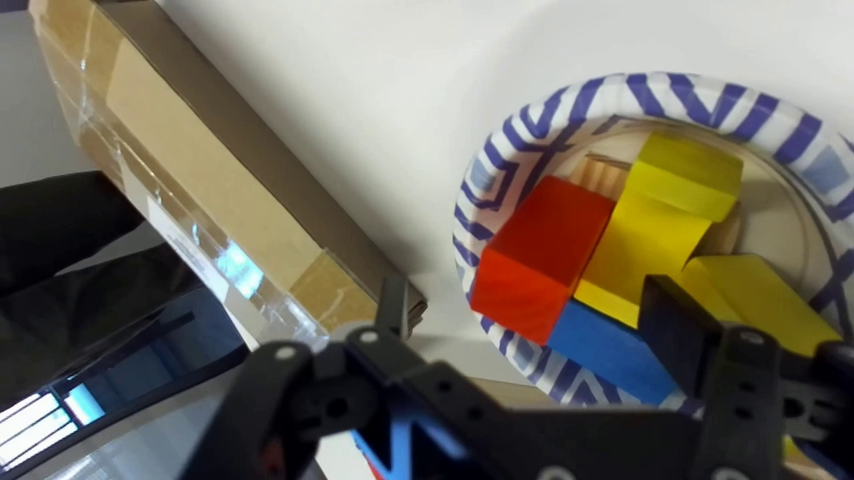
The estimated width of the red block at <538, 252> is 30 mm.
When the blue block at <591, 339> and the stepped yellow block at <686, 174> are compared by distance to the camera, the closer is the stepped yellow block.
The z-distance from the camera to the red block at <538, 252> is 160 mm.
